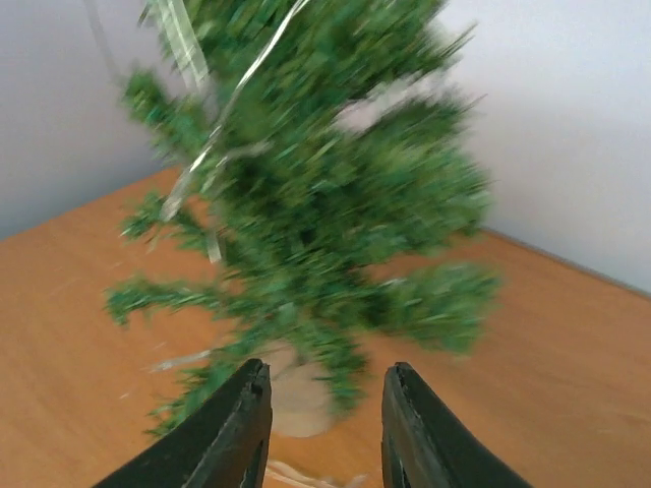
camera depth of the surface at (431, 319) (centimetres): 20.5
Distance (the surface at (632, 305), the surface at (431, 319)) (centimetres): 42.7
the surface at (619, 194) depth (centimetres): 47.8
